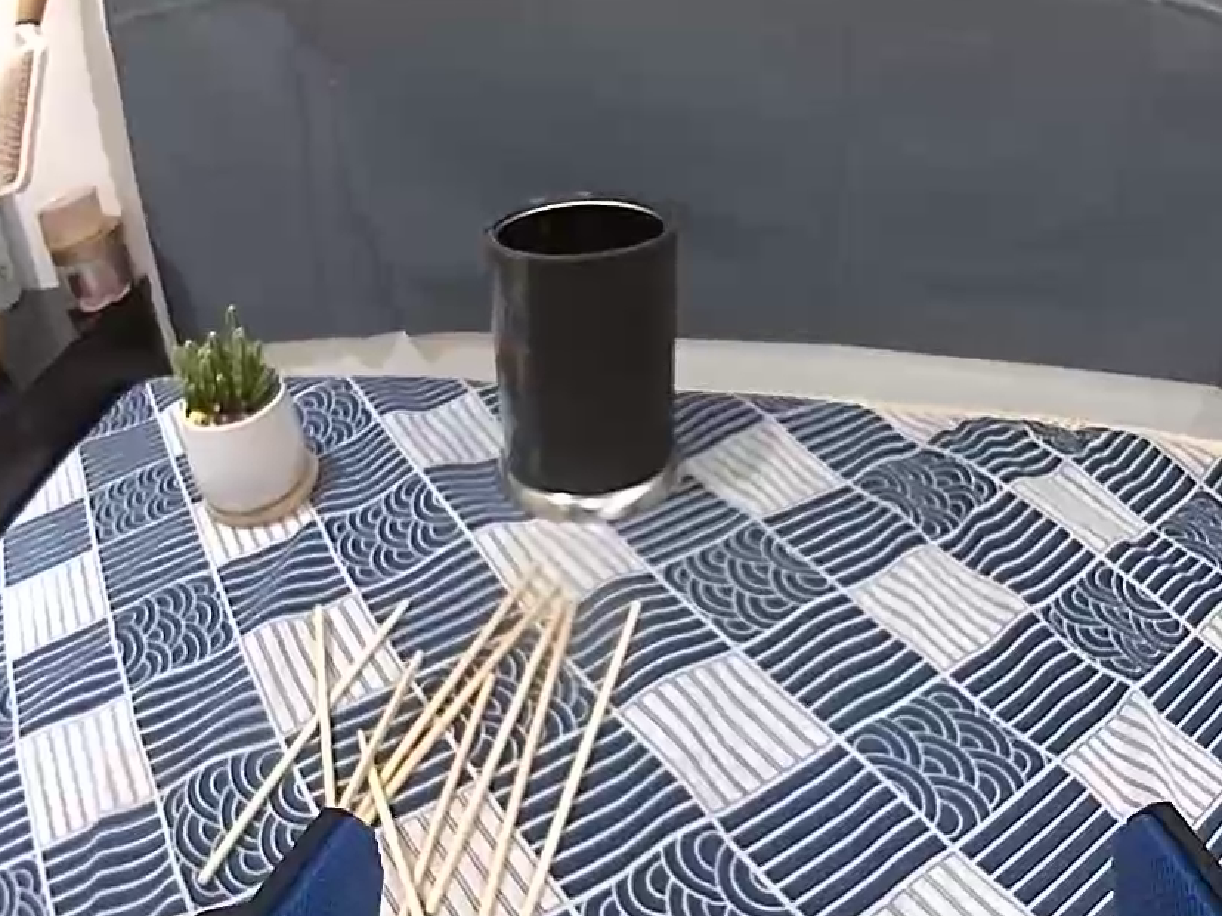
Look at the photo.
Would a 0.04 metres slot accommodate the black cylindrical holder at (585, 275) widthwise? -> No
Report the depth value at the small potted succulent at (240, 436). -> The camera is 0.477 metres from the small potted succulent at (240, 436).
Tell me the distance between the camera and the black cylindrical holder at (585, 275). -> Roughly 0.445 metres from the viewpoint.
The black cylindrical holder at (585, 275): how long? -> I'd guess 0.191 metres.
